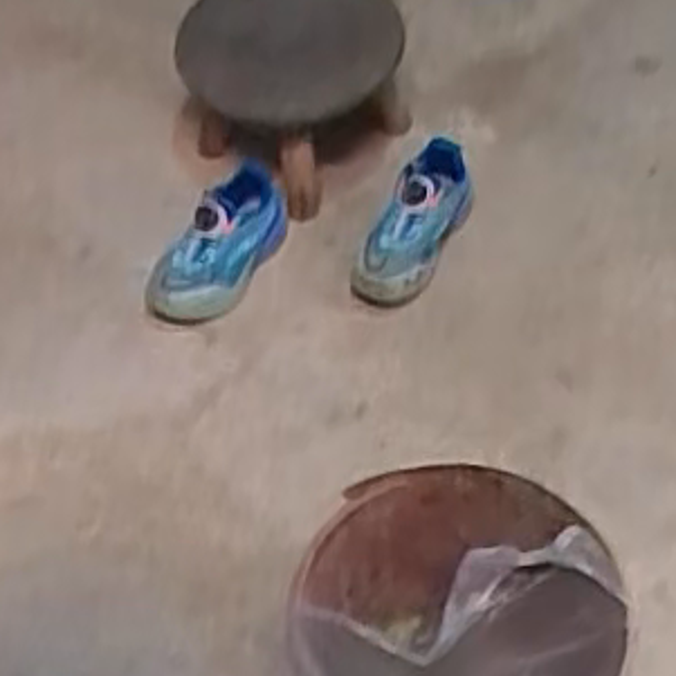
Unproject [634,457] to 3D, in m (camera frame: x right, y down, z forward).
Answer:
(0.281, 0.113, 1.182)

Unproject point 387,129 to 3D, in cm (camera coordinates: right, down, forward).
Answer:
(5.1, -21.5, 131.8)

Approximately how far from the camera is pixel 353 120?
4.292 ft

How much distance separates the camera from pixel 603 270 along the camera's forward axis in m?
1.294

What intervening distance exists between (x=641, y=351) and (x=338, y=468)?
0.326 m

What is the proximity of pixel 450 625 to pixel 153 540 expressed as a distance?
35.4cm

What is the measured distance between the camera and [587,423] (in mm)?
1193

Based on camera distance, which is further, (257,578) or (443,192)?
(443,192)

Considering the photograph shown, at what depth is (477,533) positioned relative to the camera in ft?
3.317

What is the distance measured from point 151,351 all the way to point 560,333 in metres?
0.412

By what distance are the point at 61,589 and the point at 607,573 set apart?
20.53 inches

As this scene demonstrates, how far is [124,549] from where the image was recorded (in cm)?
117.5

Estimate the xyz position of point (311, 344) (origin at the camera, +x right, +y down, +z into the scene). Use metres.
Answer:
(-0.027, 0.007, 1.249)

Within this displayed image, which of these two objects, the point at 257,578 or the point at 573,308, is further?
the point at 573,308

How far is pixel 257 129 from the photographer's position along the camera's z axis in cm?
131.6

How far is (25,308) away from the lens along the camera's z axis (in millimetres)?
1349

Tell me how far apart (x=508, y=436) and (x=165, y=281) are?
37.7 cm

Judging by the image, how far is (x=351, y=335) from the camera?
3.996 ft

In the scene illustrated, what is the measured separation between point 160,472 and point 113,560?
9.4cm

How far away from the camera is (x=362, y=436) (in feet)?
3.926
